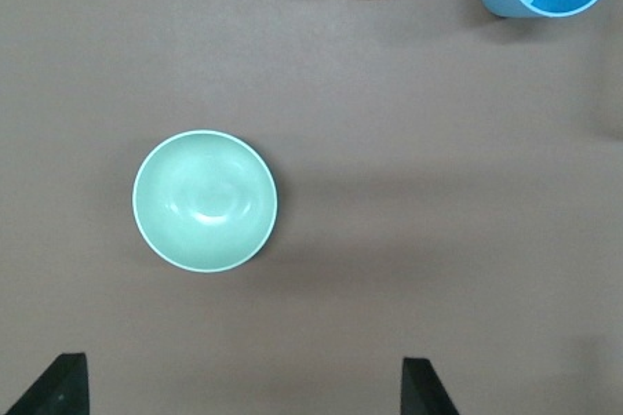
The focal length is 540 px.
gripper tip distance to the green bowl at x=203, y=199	38.9 centimetres.
